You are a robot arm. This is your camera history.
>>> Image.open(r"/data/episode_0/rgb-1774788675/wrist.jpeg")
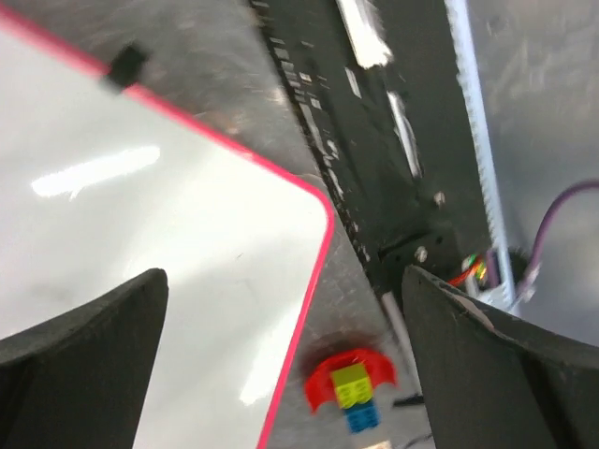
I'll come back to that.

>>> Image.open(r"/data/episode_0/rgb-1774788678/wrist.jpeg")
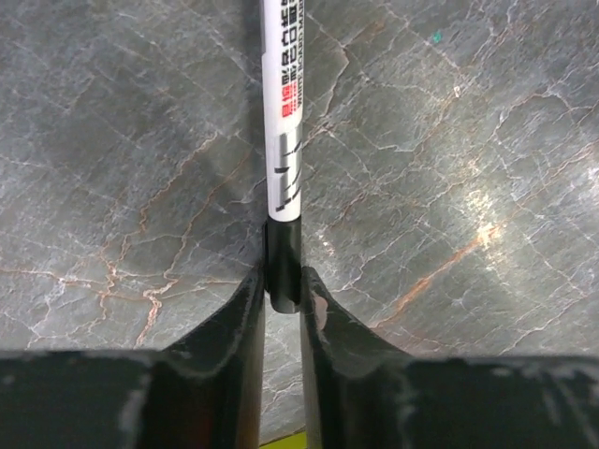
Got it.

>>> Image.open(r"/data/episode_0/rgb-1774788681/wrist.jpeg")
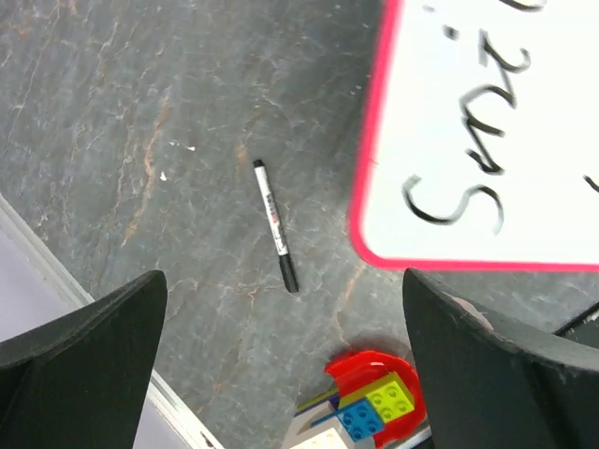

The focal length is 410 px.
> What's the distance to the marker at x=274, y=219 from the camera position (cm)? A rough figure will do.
41 centimetres
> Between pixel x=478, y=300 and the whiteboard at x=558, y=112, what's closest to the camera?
The whiteboard at x=558, y=112
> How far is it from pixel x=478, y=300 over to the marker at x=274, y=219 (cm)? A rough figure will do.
21 centimetres
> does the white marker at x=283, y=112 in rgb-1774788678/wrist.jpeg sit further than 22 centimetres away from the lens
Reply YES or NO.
NO
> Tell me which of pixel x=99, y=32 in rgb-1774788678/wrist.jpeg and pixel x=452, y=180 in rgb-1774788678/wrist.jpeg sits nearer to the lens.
Pixel x=99, y=32 in rgb-1774788678/wrist.jpeg
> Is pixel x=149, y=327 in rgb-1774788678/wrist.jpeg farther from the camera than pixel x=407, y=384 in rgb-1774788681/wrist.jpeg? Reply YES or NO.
NO
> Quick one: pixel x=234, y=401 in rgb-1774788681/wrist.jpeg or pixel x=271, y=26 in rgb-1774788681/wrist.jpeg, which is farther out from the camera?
Pixel x=234, y=401 in rgb-1774788681/wrist.jpeg
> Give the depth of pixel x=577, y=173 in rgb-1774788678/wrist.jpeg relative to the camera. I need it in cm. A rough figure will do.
15 centimetres
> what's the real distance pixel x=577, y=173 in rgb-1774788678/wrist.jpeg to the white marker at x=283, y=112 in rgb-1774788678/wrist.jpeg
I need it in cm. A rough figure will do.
12 centimetres
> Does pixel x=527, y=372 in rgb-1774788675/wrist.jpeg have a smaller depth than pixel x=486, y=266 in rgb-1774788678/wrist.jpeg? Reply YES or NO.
YES
